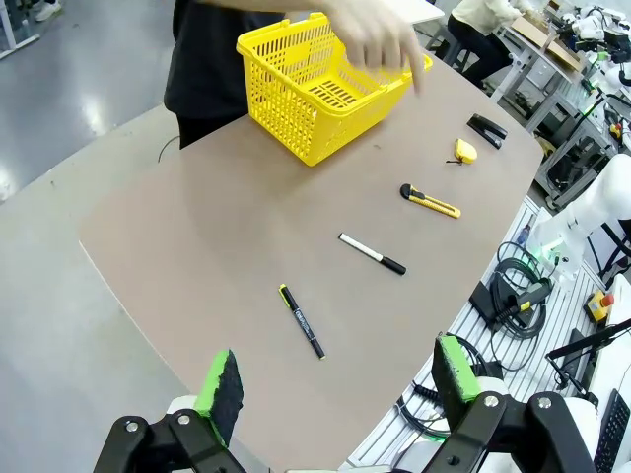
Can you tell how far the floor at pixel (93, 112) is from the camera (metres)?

1.766

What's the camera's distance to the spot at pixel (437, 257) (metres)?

0.675

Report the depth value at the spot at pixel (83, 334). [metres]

1.188

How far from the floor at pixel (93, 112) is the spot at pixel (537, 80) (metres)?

4.402

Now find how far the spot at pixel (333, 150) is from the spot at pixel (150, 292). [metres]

0.439

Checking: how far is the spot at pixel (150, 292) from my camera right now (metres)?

0.517

